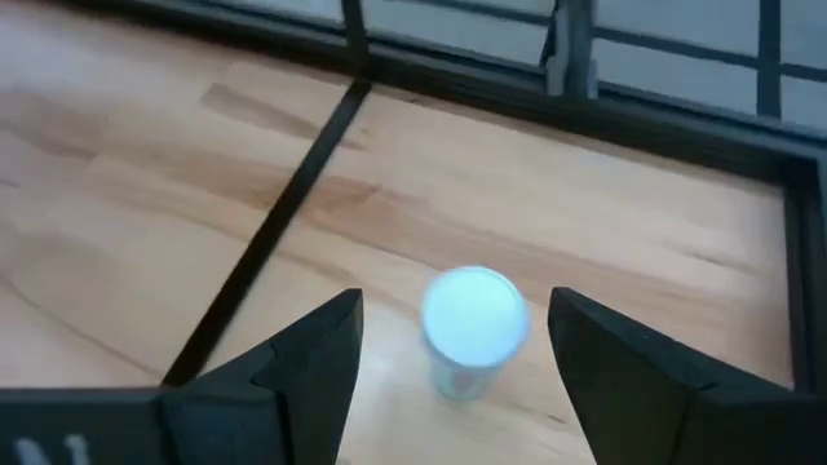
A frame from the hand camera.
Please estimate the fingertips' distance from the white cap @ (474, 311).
0.9 centimetres
